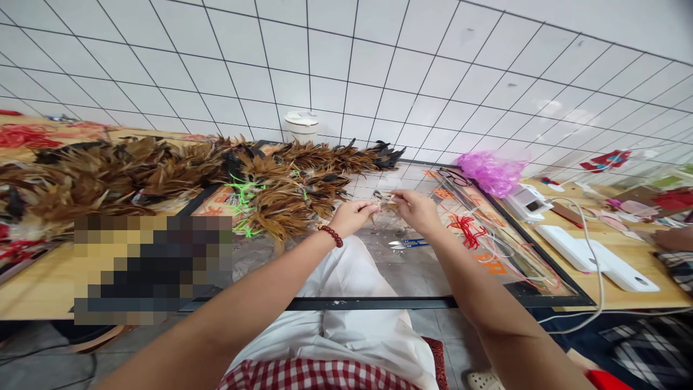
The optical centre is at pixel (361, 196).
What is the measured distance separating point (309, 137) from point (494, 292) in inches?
23.26

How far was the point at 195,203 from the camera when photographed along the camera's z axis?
36.0 centimetres

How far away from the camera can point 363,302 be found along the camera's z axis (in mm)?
261

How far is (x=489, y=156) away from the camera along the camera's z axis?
0.661m

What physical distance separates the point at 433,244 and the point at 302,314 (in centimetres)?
34.7

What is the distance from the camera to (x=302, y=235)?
34.1 centimetres

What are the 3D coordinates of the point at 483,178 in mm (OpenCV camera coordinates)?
(420, -81, 588)

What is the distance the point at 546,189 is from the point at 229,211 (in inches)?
46.54

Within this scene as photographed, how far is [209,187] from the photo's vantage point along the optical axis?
1.295 ft

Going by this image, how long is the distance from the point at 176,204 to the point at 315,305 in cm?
38.6

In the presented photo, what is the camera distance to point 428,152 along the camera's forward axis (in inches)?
29.65

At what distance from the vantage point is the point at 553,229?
479 mm

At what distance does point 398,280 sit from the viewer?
107.9cm

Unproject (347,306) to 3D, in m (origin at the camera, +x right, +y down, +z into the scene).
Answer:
(-0.020, 0.219, 0.258)

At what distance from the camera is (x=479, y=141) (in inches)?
24.64

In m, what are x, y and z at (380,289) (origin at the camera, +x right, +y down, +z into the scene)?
(0.043, 0.276, 0.383)

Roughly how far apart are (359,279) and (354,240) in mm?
127
